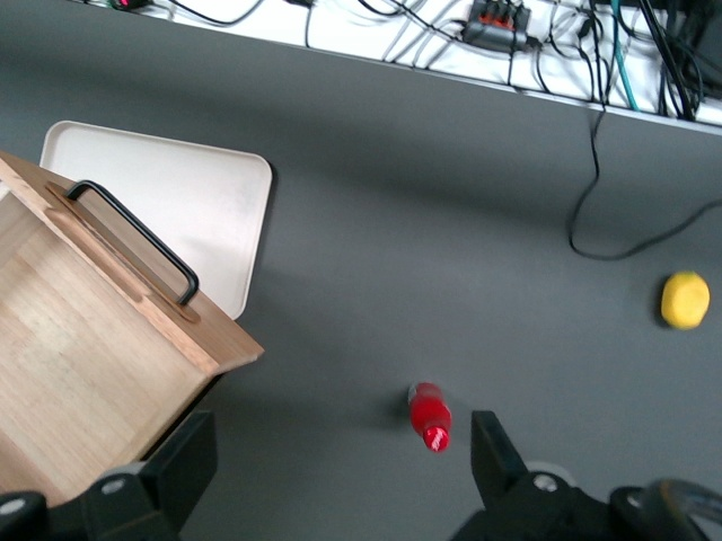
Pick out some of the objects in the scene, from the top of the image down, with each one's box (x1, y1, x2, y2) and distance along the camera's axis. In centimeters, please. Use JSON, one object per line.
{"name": "white tray", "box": [39, 121, 272, 319], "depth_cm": 69.2}
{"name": "wooden box", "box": [0, 152, 263, 505], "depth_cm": 47.9}
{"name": "yellow lemon", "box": [661, 272, 711, 329], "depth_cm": 61.5}
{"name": "red bottle", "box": [408, 382, 452, 453], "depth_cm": 52.4}

